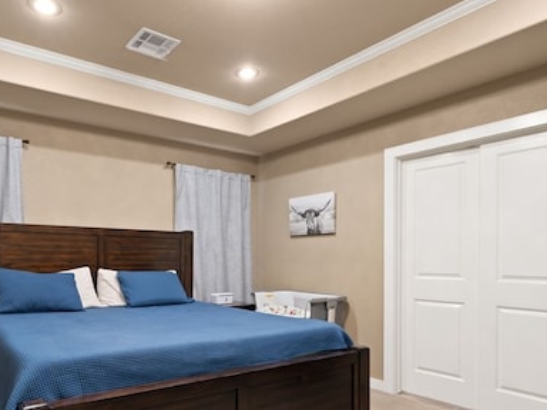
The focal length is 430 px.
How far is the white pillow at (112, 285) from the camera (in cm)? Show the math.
Edges: (103, 268), (113, 306)
Real span ≈ 34.2 cm
Apparent span = sqrt((113 - 103)^2 + (306 - 268)^2) = 39 px
Distance from the camera = focal length * real span / apparent span = 430 * 34.2 / 39 = 377.1 cm
